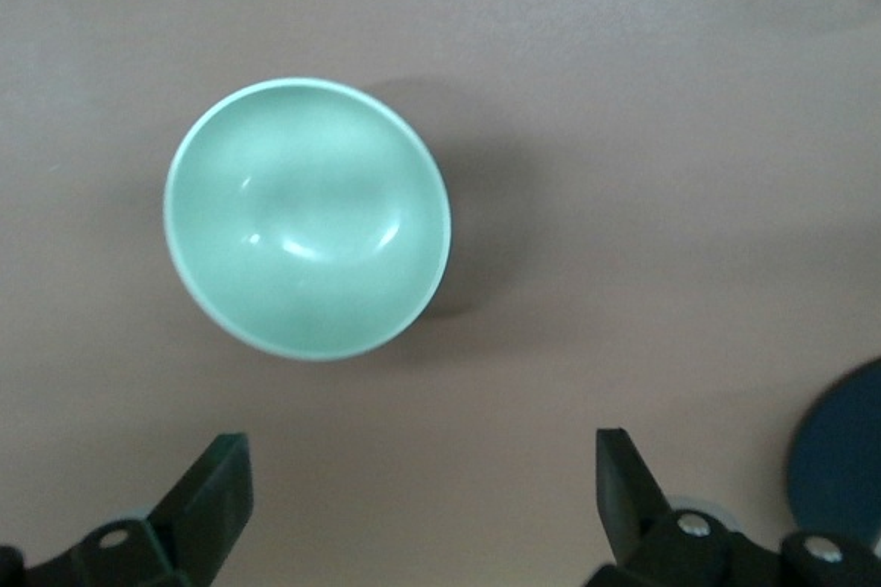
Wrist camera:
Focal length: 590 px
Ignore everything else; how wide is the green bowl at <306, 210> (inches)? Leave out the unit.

5.5

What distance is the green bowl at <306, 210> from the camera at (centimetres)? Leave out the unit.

32.6

